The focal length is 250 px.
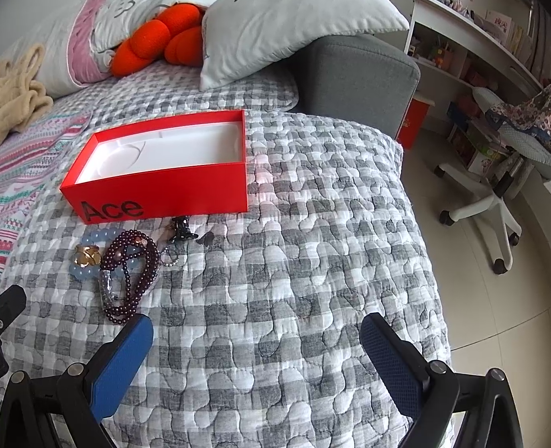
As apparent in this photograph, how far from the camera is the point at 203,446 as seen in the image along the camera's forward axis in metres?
0.104

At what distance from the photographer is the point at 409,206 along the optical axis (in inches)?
10.46

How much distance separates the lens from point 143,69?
1.947 ft

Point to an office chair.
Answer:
(499, 183)

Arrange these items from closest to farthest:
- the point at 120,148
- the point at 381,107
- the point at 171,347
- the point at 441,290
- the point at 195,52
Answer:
the point at 171,347
the point at 120,148
the point at 381,107
the point at 195,52
the point at 441,290

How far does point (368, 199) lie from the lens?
0.250 m

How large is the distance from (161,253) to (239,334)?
9.6cm

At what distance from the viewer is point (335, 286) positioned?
18.7cm

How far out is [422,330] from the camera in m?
0.168

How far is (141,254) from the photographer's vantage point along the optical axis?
18.6 cm

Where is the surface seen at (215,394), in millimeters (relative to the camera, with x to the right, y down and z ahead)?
(-38, 110, 129)

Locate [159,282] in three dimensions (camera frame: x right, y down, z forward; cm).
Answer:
(-9.3, 4.5, 17.7)

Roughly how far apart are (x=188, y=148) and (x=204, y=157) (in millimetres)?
25

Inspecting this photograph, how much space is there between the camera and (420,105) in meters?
0.892

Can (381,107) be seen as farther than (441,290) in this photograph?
No

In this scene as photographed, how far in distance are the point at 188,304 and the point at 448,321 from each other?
732 mm

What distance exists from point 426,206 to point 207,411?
3.206 ft

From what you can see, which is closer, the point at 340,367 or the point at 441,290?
the point at 340,367
